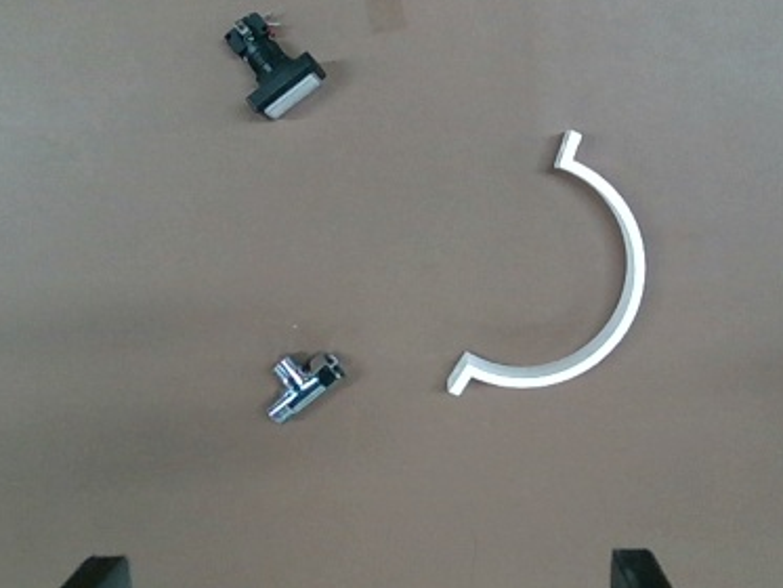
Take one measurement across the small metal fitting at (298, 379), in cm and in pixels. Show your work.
True size ≈ 3.4 cm
Opposite edges: (283, 360), (314, 400)
Size in pixels = √((314 - 283)² + (400 - 360)²) = 51 px
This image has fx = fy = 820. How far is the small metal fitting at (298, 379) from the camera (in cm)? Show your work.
Distance = focal length × true size / size in pixels = 820 × 3.4 / 51 = 54.7 cm
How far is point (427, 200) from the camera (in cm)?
55.3
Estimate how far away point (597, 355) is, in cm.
55.0
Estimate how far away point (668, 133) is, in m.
0.55
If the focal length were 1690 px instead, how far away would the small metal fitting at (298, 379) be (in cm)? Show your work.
Distance = focal length × true size / size in pixels = 1690 × 3.4 / 51 = 112.7 cm
